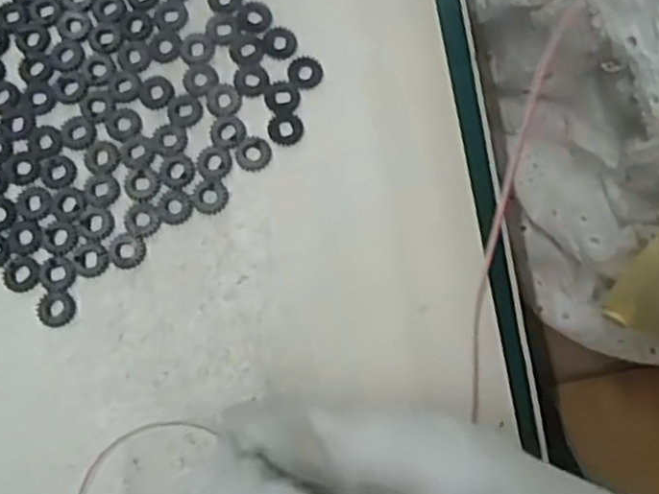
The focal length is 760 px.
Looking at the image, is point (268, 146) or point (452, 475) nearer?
point (452, 475)

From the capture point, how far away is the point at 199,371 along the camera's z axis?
0.216 meters

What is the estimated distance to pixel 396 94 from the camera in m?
0.229

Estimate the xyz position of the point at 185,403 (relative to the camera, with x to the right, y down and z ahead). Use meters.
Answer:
(-0.040, 0.044, 0.214)

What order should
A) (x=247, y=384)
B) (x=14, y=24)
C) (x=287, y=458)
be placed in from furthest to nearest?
(x=14, y=24) → (x=247, y=384) → (x=287, y=458)

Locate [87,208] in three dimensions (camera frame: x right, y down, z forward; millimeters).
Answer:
(-71, -11, 226)

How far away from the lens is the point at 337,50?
234mm

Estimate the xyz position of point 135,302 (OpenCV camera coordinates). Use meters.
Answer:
(-0.056, 0.016, 0.221)

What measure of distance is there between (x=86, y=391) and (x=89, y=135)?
0.076 meters

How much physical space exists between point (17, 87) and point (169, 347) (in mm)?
94

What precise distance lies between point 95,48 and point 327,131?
0.078 m

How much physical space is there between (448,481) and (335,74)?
12.4 centimetres

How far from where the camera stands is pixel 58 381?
21.6 centimetres

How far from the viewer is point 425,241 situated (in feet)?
0.727

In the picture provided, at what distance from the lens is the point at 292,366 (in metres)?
0.215

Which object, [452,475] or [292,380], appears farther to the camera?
[292,380]

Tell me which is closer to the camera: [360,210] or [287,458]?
[287,458]

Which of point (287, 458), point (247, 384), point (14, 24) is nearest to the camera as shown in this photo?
point (287, 458)

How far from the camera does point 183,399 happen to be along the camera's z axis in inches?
8.44

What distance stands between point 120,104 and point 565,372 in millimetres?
249

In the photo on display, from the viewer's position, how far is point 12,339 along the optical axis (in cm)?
21.8

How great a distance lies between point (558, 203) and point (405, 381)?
157mm

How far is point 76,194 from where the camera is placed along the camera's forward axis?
0.227 meters
